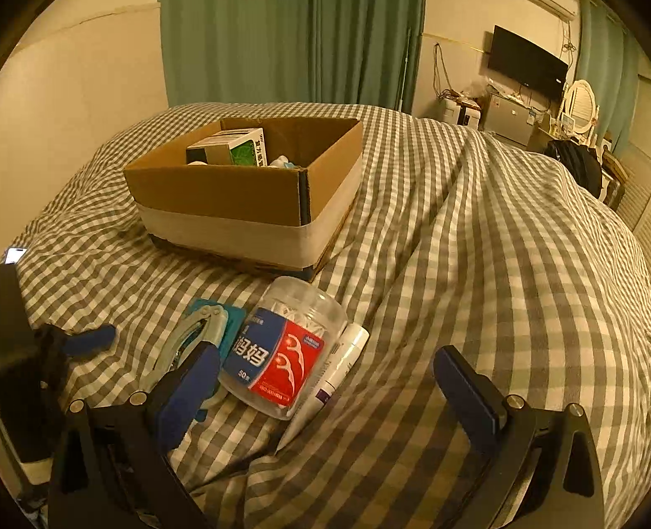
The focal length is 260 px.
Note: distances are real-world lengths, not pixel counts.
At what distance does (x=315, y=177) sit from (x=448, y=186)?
257 mm

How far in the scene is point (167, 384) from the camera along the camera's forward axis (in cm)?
6.7

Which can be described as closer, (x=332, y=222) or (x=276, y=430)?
(x=276, y=430)

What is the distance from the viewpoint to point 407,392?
4.40 inches

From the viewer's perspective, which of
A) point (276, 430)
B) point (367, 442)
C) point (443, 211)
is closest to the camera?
point (367, 442)

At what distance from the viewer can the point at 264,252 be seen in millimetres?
203

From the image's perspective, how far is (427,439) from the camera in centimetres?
8.1

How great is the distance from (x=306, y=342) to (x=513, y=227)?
19.1cm

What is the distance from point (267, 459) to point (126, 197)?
0.431 meters

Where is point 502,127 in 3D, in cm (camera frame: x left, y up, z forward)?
(-124.4, 98.4, 130.4)

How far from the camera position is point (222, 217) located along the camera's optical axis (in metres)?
0.190

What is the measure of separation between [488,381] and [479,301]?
7.7 cm

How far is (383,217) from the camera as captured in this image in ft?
0.943

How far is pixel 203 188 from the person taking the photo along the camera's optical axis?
0.176 metres

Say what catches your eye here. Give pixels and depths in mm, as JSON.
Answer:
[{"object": "checked bed", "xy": [495, 250], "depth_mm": 167}]

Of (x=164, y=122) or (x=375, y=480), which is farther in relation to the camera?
(x=164, y=122)

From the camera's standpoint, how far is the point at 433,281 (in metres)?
0.196

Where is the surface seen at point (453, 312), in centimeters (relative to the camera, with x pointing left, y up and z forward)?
(-8.1, -3.0, 14.7)
